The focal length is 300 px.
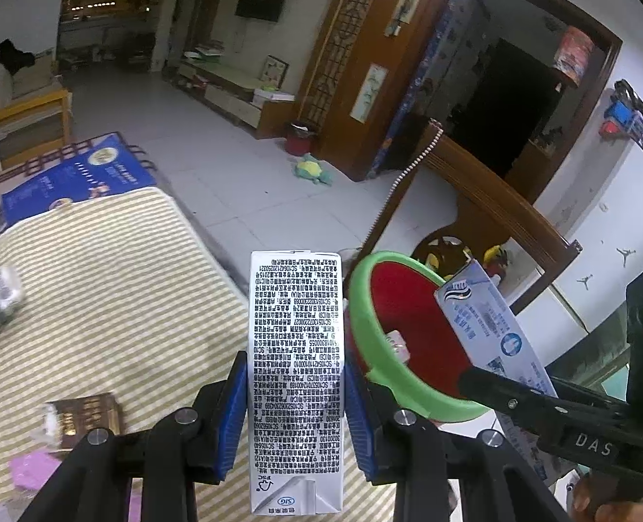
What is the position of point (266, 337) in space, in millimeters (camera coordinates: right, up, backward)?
(-20, -28, -107)

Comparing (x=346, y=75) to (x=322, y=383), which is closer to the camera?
(x=322, y=383)

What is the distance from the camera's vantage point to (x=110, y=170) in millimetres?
396

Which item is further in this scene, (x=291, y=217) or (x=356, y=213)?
(x=356, y=213)

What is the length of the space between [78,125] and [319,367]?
9.989 ft

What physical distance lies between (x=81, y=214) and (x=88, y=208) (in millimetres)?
14

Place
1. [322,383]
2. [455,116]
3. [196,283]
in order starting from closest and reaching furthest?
[322,383] → [196,283] → [455,116]

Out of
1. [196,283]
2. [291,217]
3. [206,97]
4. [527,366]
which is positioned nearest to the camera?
[527,366]

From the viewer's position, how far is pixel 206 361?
26.2cm

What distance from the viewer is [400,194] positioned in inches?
24.70

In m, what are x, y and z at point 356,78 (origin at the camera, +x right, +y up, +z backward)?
(0.290, 1.403, -1.972)

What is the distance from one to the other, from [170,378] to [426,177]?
3.352 metres

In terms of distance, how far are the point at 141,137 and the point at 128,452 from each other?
2512 mm

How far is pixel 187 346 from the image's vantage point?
266 millimetres

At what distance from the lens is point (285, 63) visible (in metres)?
2.335

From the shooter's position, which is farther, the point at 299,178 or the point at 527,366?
the point at 299,178

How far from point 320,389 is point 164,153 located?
221.5cm

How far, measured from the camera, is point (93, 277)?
271 millimetres

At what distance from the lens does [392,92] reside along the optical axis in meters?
1.918

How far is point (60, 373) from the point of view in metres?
0.188

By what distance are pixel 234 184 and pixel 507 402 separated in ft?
6.175

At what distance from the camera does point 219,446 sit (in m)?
0.063

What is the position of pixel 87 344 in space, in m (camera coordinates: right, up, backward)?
(-0.230, -0.079, -0.221)
